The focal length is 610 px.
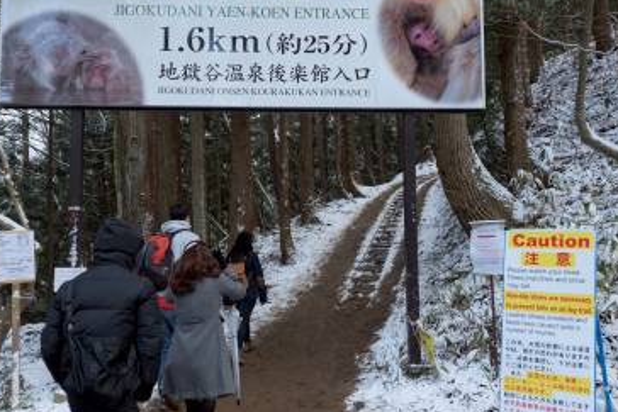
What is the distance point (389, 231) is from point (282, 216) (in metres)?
3.70

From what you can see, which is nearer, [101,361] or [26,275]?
[101,361]

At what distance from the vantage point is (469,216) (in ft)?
27.8

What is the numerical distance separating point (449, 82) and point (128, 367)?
545 centimetres

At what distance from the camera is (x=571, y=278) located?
4.53 m

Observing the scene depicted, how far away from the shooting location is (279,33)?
23.6ft

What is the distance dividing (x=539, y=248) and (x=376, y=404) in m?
2.64

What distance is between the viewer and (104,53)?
6992 millimetres

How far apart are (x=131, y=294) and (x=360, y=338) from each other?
6.72 metres

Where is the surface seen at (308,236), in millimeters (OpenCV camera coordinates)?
(-72, 946, 18986)

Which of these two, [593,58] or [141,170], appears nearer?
[141,170]

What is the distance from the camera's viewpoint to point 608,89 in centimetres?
1394

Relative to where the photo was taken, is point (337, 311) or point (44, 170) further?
point (44, 170)

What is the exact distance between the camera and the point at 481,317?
7459 millimetres

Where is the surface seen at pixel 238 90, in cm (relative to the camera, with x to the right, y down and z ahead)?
(-84, -136, 709)

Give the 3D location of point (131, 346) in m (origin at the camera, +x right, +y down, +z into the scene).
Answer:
(-0.95, 0.75, 3.17)

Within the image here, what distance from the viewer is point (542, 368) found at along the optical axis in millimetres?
4525

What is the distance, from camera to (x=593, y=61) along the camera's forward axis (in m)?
16.1

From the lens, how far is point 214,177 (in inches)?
960

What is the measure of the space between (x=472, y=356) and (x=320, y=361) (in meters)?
2.30

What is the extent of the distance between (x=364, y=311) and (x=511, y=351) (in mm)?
6545

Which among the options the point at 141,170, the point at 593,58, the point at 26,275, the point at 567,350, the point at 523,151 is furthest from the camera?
the point at 593,58

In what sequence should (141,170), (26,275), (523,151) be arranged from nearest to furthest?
(26,275) < (141,170) < (523,151)
